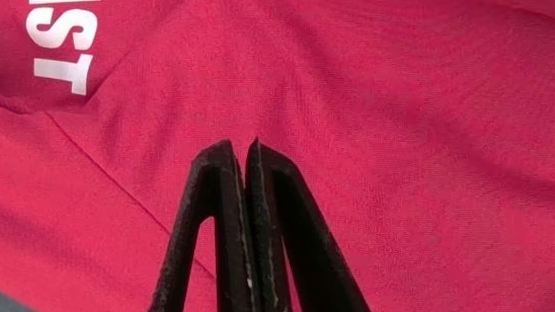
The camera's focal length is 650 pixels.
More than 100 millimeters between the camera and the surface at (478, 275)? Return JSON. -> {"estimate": true}
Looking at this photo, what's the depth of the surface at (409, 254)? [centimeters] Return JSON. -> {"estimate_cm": 19.6}
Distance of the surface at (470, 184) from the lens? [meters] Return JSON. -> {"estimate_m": 0.193}
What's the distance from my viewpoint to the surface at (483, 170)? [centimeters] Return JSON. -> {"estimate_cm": 19.2}
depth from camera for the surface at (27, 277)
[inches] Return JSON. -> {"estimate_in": 8.5}
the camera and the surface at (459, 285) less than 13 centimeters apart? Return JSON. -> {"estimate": false}
